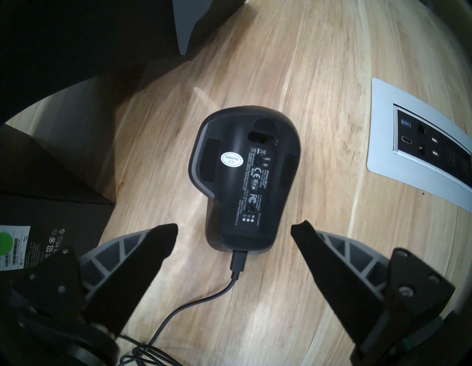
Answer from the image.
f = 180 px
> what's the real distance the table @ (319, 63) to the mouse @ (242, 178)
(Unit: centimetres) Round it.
Around 18 cm.
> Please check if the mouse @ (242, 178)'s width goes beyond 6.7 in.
No.
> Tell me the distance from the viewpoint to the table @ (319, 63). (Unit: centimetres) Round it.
Around 19 cm.
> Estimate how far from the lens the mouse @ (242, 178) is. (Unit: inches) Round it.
Around 5 in.
